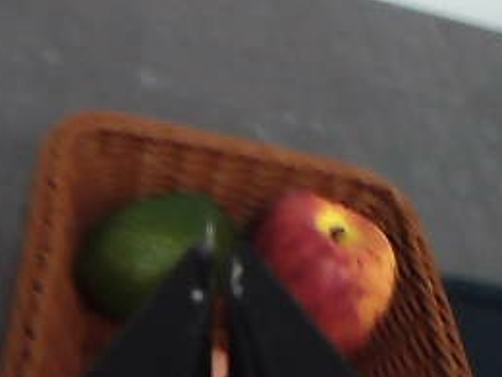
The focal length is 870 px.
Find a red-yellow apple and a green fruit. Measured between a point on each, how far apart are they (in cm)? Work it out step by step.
Red-yellow apple: pixel (329, 261), depth ≈ 38.7 cm
Green fruit: pixel (147, 250), depth ≈ 38.3 cm
Gap across the image ≈ 8.0 cm
Depth gap = 38.7 - 38.3 = 0.4 cm
Straight-line distance = sqrt(gap across the image^2 + depth gap^2) = sqrt(8.0^2 + 0.4^2) = 8.0 cm
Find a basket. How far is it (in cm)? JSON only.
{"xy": [70, 258], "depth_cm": 39.2}
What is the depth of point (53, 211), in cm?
37.9
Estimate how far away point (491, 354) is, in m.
0.482
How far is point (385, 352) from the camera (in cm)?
41.5
